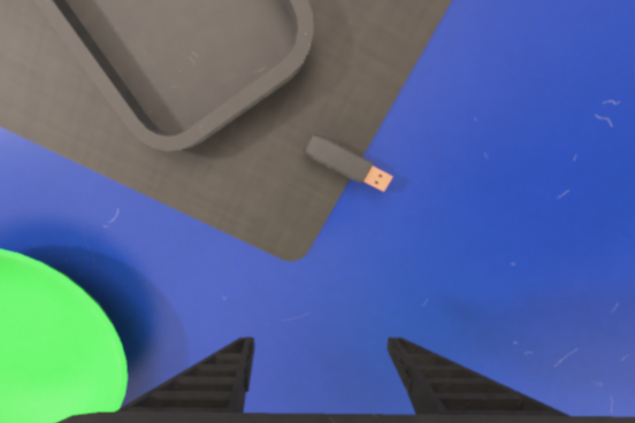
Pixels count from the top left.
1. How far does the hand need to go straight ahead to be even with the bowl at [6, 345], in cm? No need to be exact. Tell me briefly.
Along the tool axis, the bowl at [6, 345] sits beyond the tool tip by 8 centimeters.
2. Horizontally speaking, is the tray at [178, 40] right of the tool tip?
no
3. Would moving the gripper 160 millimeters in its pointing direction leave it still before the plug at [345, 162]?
no
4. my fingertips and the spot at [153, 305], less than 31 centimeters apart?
yes
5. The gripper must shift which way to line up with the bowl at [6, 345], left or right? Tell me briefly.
Aligning the TCP with the bowl at [6, 345] requires a shift to the left.
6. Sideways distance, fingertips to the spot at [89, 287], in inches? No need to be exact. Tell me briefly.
The TCP must translate sideways to align with the spot at [89, 287], by 5 inches left.
